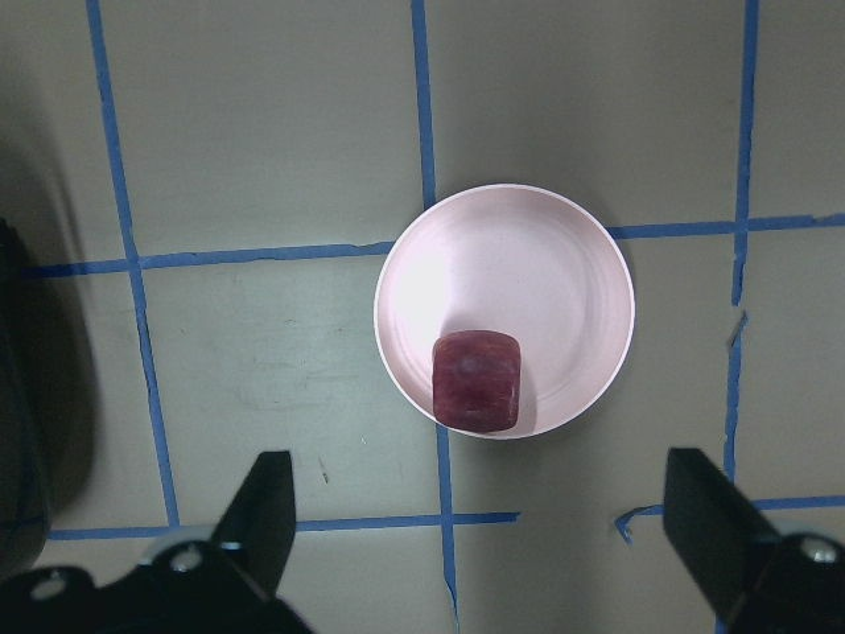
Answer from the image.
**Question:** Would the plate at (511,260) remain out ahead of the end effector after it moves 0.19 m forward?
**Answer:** yes

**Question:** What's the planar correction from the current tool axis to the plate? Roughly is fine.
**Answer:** Shift it 0.04 m to the right and 0.01 m up.

